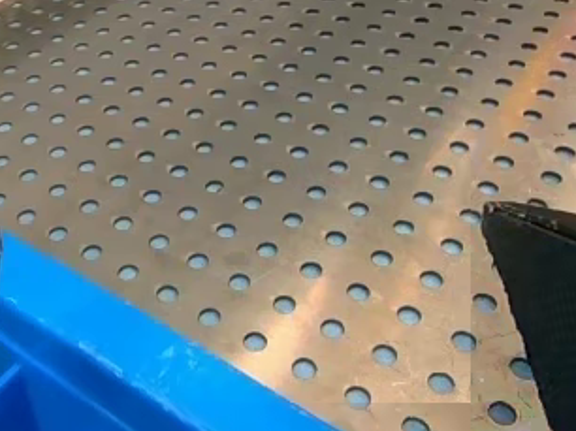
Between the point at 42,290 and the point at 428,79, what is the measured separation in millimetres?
196

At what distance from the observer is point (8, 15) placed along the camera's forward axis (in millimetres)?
333

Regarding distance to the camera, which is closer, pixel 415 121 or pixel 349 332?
pixel 349 332

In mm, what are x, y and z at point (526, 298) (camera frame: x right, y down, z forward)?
(30, 10, 103)

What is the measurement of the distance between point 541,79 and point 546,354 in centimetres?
21.3

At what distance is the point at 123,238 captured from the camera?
0.227 m

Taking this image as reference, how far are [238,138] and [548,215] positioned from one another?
17.4 centimetres

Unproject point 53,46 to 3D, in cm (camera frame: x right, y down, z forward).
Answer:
(-10.2, -7.4, 31.0)

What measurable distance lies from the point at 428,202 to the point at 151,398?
0.472 feet

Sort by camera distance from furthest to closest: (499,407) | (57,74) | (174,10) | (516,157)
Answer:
(174,10), (57,74), (516,157), (499,407)

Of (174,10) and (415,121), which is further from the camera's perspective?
(174,10)

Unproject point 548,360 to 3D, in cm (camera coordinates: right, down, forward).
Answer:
(3.1, 1.7, 9.9)

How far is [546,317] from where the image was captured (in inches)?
3.86

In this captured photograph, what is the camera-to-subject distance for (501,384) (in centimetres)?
19.5

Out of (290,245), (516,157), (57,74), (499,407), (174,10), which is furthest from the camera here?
(174,10)

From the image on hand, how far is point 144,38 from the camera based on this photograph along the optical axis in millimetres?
314

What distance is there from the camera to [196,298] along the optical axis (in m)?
0.210

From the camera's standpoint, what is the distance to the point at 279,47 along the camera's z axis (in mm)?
308

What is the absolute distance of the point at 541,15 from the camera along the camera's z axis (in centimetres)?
32.6

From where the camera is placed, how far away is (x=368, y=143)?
262mm

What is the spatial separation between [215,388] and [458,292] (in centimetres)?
11.1

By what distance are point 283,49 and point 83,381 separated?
0.672 ft
